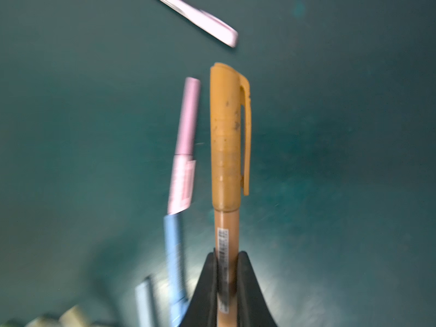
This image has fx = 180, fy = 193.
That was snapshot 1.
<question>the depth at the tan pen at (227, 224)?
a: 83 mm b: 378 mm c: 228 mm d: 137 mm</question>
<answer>a</answer>
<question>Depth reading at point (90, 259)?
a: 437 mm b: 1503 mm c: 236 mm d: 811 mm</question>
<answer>c</answer>
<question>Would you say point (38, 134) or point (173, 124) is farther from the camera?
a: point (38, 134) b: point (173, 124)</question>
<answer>a</answer>
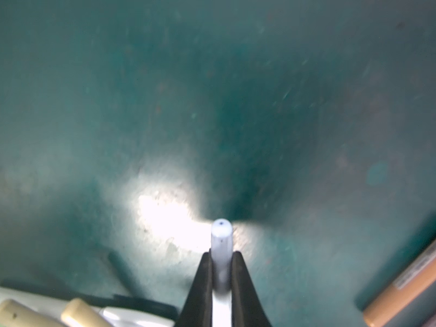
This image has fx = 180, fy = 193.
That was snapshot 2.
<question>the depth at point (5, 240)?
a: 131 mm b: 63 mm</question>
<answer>a</answer>
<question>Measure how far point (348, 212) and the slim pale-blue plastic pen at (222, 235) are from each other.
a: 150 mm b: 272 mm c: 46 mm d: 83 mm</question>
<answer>d</answer>
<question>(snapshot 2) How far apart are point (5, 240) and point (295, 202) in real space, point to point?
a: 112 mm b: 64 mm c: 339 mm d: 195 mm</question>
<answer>d</answer>
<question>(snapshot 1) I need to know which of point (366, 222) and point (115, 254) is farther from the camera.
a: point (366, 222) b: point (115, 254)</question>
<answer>b</answer>
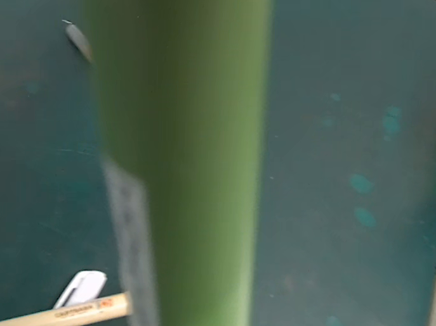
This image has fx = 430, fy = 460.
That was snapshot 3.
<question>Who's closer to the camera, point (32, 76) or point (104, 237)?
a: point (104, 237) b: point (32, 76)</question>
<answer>a</answer>
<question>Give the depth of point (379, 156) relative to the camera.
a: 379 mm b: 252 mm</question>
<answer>a</answer>
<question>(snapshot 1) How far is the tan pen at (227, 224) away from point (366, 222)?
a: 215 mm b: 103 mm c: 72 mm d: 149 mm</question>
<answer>d</answer>
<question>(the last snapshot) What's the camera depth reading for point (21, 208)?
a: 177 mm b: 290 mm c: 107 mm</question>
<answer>b</answer>
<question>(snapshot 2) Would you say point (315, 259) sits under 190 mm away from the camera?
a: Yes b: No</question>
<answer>a</answer>
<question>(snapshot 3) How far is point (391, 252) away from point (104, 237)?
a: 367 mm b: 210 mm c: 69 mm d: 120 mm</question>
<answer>b</answer>
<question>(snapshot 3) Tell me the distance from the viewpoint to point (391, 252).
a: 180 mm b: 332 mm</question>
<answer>b</answer>
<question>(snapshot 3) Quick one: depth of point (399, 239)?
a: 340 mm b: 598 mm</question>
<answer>a</answer>
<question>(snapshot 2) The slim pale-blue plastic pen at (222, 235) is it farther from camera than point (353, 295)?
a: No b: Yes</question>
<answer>a</answer>
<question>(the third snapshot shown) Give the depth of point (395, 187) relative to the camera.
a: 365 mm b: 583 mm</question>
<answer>a</answer>
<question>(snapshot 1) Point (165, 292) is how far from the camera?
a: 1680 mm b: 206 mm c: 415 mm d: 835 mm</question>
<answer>b</answer>
